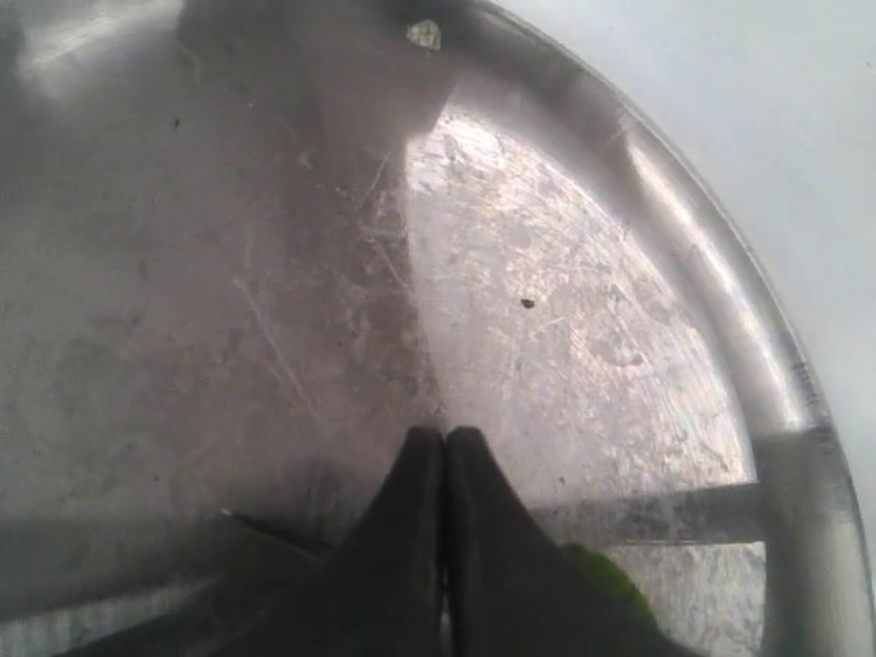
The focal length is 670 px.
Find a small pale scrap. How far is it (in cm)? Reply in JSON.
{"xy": [426, 33], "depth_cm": 17.9}
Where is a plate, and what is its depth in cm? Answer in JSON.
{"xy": [767, 371], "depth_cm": 21.2}
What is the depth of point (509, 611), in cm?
6.6
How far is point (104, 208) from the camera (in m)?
0.121
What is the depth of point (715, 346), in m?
0.204
